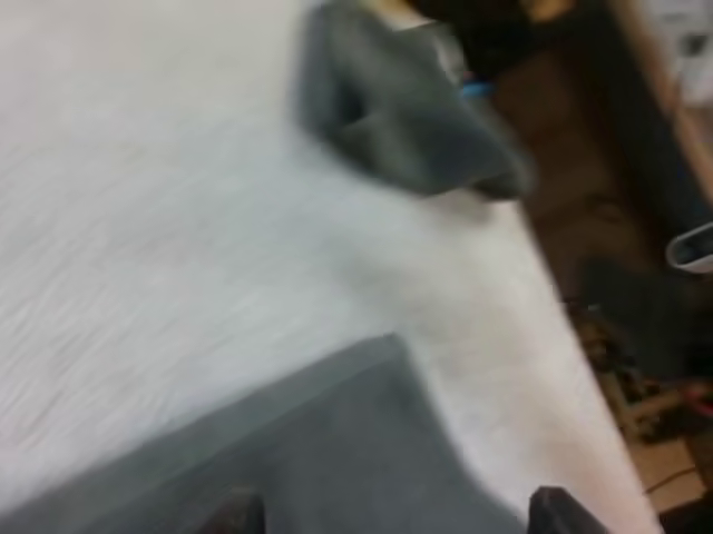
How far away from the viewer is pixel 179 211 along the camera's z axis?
0.718 ft

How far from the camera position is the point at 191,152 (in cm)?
23.4

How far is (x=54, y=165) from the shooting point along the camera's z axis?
0.19 m

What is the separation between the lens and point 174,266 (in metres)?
0.21

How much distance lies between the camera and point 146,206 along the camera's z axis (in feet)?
0.68

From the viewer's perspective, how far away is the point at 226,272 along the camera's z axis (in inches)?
8.89

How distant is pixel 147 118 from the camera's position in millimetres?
224

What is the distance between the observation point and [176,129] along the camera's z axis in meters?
0.23
